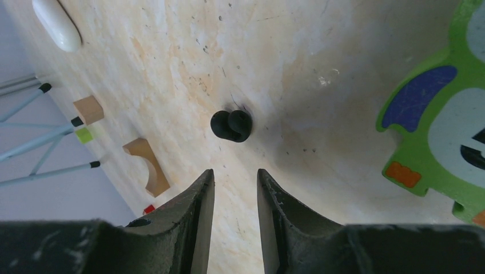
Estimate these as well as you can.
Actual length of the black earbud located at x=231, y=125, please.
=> 2.6 centimeters
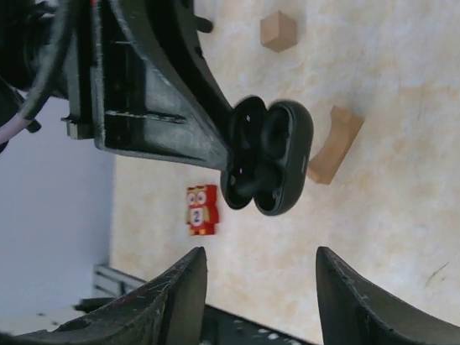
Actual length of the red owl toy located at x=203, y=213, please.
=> 6.8 centimeters
